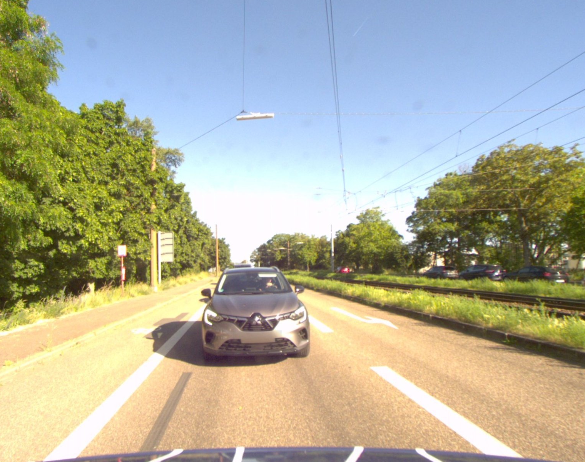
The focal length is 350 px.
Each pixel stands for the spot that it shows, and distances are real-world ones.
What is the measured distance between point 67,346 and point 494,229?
182 ft

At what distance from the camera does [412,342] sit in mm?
7597

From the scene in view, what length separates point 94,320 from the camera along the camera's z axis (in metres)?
10.7

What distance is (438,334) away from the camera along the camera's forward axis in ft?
27.8

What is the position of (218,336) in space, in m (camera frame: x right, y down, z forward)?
(-1.13, 1.57, 4.98)

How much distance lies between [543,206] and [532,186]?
250cm

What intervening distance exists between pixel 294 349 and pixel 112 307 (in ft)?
41.9

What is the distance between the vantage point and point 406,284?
28271 millimetres

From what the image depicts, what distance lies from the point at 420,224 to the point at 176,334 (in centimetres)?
4261

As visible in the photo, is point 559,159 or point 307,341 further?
point 559,159

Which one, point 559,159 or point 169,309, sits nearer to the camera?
point 169,309

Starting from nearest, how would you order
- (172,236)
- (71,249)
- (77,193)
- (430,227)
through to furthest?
(71,249)
(77,193)
(172,236)
(430,227)

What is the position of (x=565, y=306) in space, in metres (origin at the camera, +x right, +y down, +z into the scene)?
(9.84, 2.90, 14.32)

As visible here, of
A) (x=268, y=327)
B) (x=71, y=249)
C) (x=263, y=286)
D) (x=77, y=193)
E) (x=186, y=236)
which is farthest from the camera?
(x=186, y=236)

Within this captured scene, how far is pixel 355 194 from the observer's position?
1062 inches

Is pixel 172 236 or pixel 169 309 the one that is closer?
pixel 169 309

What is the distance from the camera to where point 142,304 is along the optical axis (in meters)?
15.8

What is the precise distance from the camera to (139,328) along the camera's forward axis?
973 centimetres

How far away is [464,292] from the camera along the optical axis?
66.0 feet

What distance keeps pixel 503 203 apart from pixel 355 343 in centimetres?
3516

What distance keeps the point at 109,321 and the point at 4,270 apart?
3.38m

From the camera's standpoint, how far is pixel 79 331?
8.78 m

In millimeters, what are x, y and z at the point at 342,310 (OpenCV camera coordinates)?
(1758, 3000, 13263)
